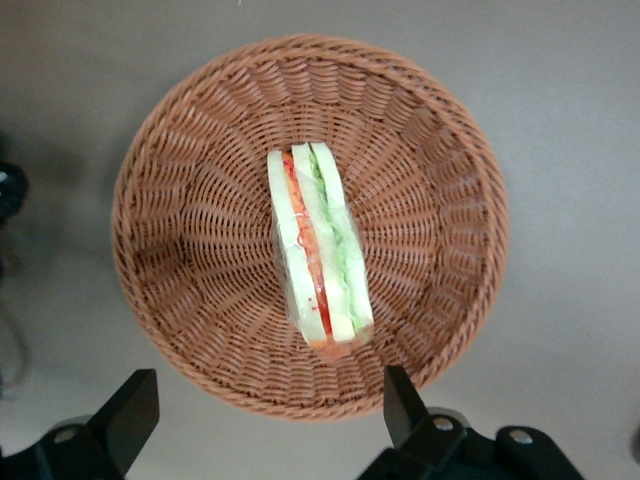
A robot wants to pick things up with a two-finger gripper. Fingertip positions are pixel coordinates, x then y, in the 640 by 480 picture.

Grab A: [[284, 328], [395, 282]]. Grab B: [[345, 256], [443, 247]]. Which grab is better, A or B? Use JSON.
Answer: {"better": "A", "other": "finger_hits_object"}

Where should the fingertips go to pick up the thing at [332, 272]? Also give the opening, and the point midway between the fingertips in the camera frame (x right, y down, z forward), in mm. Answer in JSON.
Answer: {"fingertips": [[270, 277], [383, 245]], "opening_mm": 75, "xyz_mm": [2, 11, 248]}

